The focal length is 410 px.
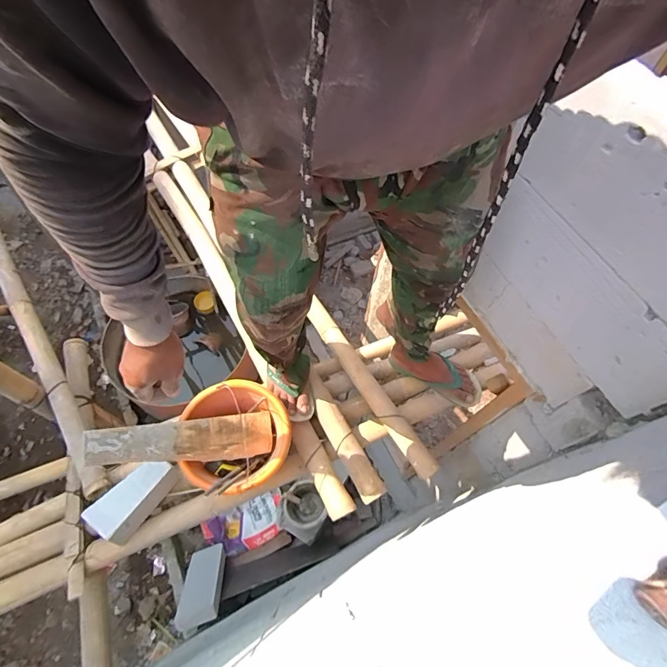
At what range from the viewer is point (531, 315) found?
872 millimetres

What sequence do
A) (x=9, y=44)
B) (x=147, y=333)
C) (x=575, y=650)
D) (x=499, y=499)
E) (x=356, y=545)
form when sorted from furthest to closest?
(x=356, y=545)
(x=499, y=499)
(x=575, y=650)
(x=147, y=333)
(x=9, y=44)

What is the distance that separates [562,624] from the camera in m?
0.921

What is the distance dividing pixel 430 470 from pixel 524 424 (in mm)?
273

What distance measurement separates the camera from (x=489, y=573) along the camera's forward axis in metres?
1.120

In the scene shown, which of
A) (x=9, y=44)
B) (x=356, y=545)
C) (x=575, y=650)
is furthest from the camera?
(x=356, y=545)

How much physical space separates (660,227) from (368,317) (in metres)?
1.303

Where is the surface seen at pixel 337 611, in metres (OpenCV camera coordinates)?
(0.012, 0.810, 1.181)

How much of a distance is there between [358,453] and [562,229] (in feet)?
2.238

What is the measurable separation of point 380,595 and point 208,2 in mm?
1392

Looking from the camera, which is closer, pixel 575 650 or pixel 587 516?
pixel 575 650

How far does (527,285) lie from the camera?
0.850 meters

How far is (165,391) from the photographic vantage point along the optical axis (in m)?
0.601

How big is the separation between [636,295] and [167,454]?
93.8 cm

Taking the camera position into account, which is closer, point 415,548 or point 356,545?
point 415,548

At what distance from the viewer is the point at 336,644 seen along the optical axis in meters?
1.102

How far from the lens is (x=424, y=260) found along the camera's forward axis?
0.734 meters

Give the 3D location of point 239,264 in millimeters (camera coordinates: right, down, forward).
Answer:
(-135, -99, 585)

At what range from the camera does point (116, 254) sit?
0.438 metres

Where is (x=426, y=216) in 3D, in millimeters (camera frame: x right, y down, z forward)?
(152, -192, 664)

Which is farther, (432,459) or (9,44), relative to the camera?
(432,459)

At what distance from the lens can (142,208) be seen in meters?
0.445

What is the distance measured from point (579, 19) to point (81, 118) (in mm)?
304
